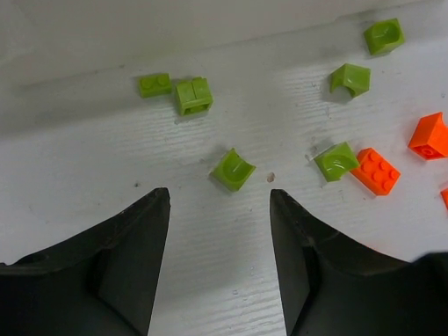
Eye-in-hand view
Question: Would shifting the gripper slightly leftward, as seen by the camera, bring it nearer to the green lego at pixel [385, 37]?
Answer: no

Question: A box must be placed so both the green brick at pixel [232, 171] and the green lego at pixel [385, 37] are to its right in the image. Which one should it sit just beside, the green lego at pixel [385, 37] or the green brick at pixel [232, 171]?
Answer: the green brick

